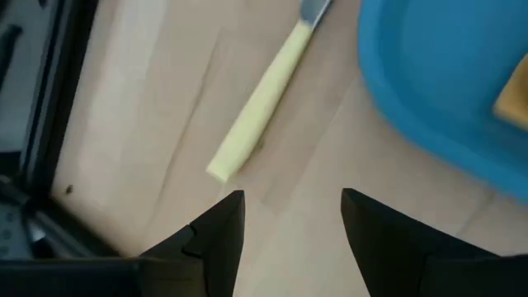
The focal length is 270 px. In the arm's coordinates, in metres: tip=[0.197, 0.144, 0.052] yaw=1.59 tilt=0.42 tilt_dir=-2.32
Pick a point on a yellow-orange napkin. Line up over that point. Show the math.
Yellow-orange napkin: pixel (513, 95)
Going straight down, the gripper lands at: (313, 175)
Error right in the picture ≈ 0.091 m
Error up in the picture ≈ 0.042 m
Picture right, in the arm's axes = (cos(yaw), sin(yaw)) = (cos(1.59), sin(1.59)) = (-0.019, 1.000)
Picture up, in the arm's axes = (-sin(yaw), cos(yaw)) = (-1.000, -0.019)
Move = error right × picture right + error up × picture up = 0.091 × (-0.019, 1.000) + 0.042 × (-1.000, -0.019) = (-0.044, 0.090) m
Target = tip + move = (0.197, 0.144) + (-0.044, 0.090) = (0.153, 0.234) m
Distance to move = √((-0.044)² + 0.090²) = 0.100 m
Lined up before moving (within 0.02 m)? 0.100 ≥ 0.02, so no
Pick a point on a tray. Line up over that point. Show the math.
Tray: pixel (437, 82)
Going straight down, the gripper lands at: (313, 175)
Error right in the picture ≈ 0.065 m
Error up in the picture ≈ 0.053 m
Picture right, in the arm's axes = (cos(yaw), sin(yaw)) = (cos(1.59), sin(1.59)) = (-0.019, 1.000)
Picture up, in the arm's axes = (-sin(yaw), cos(yaw)) = (-1.000, -0.019)
Move = error right × picture right + error up × picture up = 0.065 × (-0.019, 1.000) + 0.053 × (-1.000, -0.019) = (-0.054, 0.064) m
Target = tip + move = (0.197, 0.144) + (-0.054, 0.064) = (0.143, 0.208) m
Distance to move = √((-0.054)² + 0.064²) = 0.084 m
Lined up before moving (within 0.02 m)? 0.084 ≥ 0.02, so no
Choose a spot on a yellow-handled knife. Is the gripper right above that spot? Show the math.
Yellow-handled knife: pixel (256, 108)
Going straight down, the gripper lands at: (313, 175)
Error right in the picture ≈ -0.035 m
Error up in the picture ≈ 0.043 m
Picture right, in the arm's axes = (cos(yaw), sin(yaw)) = (cos(1.59), sin(1.59)) = (-0.019, 1.000)
Picture up, in the arm's axes = (-sin(yaw), cos(yaw)) = (-1.000, -0.019)
Move = error right × picture right + error up × picture up = -0.035 × (-0.019, 1.000) + 0.043 × (-1.000, -0.019) = (-0.042, -0.036) m
Target = tip + move = (0.197, 0.144) + (-0.042, -0.036) = (0.155, 0.108) m
Distance to move = √((-0.042)² + (-0.036)²) = 0.055 m
Lined up (within 0.02 m)? 0.055 ≥ 0.02, so no
